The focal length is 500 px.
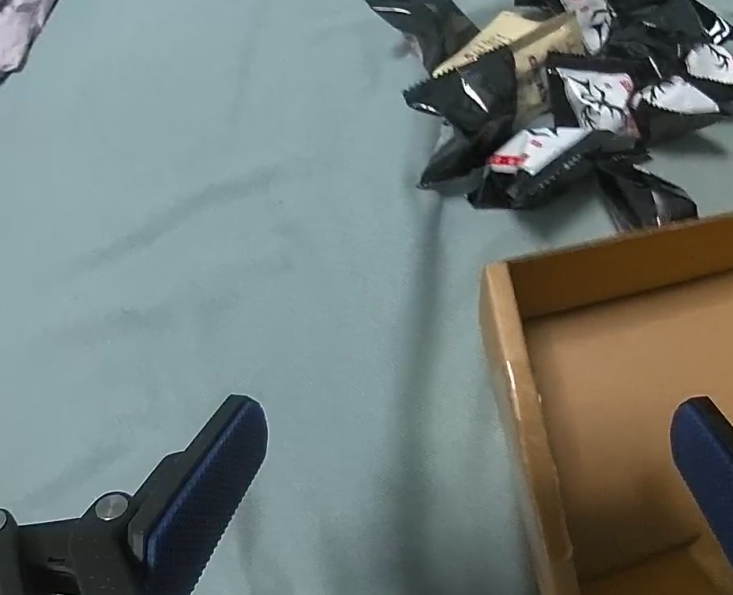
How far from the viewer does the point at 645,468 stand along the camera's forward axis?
182 mm

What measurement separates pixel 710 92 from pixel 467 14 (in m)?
0.168

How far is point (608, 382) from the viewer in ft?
0.649

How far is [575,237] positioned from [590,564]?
0.154 metres

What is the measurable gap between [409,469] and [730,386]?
153 millimetres

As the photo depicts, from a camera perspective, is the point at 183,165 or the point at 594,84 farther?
the point at 183,165

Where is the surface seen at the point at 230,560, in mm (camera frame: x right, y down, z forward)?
(-70, 125, 209)

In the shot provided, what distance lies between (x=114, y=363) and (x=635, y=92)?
317 mm

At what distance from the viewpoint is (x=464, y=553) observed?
0.189 meters

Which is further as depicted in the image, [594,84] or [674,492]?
[594,84]

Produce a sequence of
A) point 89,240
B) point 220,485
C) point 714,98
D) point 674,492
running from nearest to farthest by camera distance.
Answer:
point 220,485
point 674,492
point 714,98
point 89,240

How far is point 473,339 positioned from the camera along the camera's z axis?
21.8 cm

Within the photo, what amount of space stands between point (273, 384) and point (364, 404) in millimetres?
46

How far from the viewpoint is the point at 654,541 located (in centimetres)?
17.1

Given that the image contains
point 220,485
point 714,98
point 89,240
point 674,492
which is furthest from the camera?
point 89,240

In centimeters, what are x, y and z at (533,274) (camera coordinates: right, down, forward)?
(5.6, -0.7, 16.1)

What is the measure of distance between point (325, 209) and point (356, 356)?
80 mm

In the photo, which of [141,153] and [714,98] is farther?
[141,153]

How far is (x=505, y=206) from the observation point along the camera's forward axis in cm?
23.6

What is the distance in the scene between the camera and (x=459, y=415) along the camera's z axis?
209 millimetres

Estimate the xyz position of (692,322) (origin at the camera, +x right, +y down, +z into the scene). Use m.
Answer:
(0.150, 0.014, 0.195)

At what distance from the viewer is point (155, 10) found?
383 mm

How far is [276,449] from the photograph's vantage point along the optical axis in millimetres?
222
